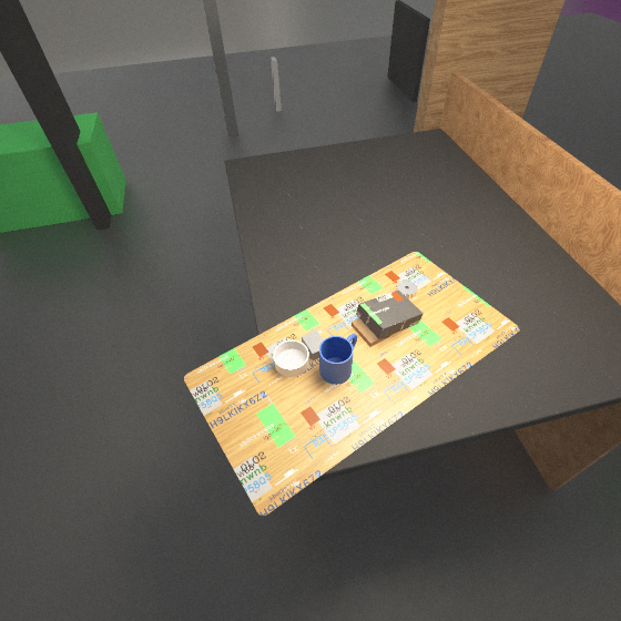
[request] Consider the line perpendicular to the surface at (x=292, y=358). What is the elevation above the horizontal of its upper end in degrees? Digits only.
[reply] 90
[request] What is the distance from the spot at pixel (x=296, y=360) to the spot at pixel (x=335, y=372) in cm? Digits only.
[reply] 10.7
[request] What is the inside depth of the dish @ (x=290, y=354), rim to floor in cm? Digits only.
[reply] 2.8
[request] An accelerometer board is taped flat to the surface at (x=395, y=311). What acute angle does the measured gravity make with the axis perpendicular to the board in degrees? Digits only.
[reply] 11
